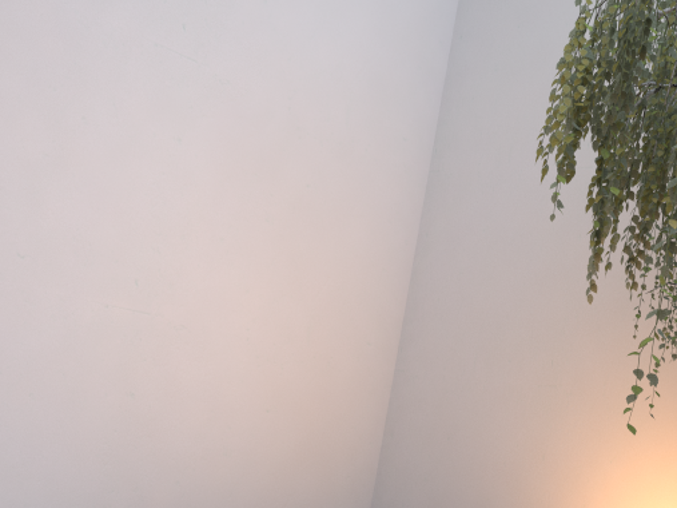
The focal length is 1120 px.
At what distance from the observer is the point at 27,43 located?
12.3 feet

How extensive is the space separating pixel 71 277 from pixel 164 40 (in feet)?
2.81

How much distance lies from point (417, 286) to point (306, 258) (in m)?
0.61

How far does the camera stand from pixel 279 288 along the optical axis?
14.5 feet

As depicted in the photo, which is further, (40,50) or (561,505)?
(561,505)

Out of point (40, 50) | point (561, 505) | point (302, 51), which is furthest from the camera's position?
point (302, 51)

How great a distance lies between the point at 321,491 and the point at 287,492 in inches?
7.1

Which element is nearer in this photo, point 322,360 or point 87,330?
point 87,330

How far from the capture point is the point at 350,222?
4.69 m

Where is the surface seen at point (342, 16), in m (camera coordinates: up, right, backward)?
(0.91, 0.01, -4.65)

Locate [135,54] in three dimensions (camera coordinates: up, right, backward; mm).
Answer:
(630, -647, -3997)

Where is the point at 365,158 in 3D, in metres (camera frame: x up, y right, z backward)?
(0.38, 0.11, -4.75)

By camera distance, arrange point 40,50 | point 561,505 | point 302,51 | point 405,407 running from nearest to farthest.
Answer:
point 40,50 < point 561,505 < point 302,51 < point 405,407

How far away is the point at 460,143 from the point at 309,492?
160 centimetres

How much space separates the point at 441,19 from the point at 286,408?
1828mm

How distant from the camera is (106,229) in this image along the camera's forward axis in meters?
3.92

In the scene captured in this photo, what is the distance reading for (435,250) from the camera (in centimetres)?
489

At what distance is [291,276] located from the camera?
4.48m

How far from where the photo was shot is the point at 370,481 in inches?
189

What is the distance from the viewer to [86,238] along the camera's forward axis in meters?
3.86

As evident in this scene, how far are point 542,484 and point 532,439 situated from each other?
0.62 feet

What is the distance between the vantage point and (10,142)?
3692mm

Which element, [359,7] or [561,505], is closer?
[561,505]
